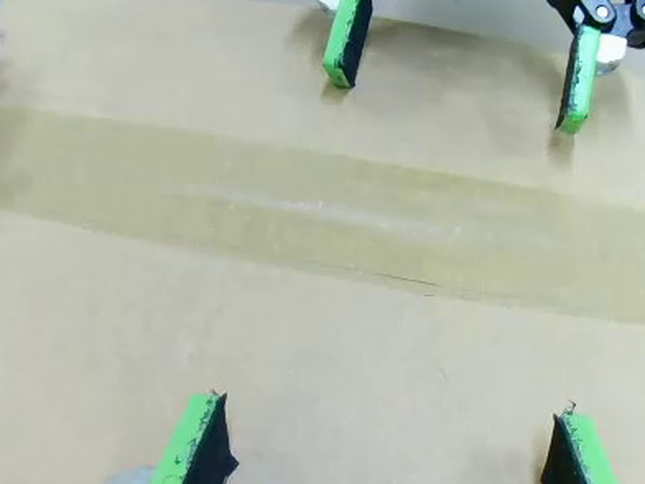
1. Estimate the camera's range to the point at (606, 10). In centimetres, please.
I'd say 21.4 centimetres.
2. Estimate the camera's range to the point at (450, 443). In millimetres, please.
Its depth is about 142 millimetres.
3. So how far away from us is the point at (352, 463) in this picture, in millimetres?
It's 139 millimetres away.
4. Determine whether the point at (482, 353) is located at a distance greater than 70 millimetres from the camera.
Yes
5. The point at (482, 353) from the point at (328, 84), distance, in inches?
They're about 5.1 inches apart.
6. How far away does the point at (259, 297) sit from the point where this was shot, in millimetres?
Roughly 175 millimetres.
